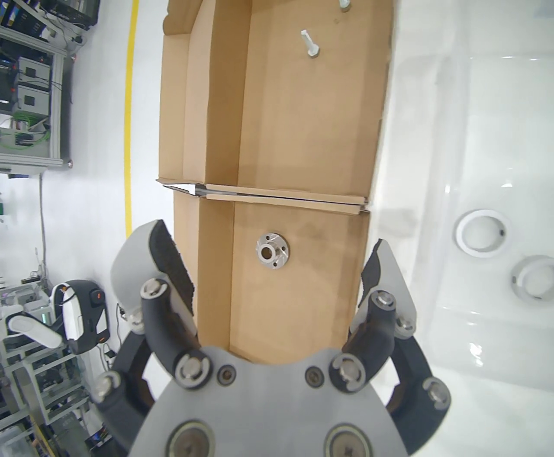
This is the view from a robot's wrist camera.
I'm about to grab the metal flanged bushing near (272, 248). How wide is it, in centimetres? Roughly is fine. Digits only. 5
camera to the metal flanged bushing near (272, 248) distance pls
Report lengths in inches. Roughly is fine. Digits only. 12
